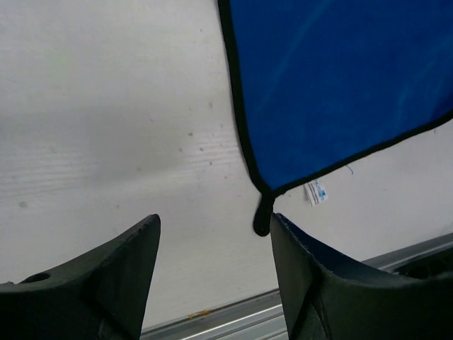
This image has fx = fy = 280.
For the white label at 315,190 to be centred across the width of the image, it must move to the left.
The vertical direction in the picture that takes the white label at 315,190 to the blue towel at 337,81 is up.
Sideways direction for the blue towel at 337,81 to reach alignment with the gripper, in image terms: left.
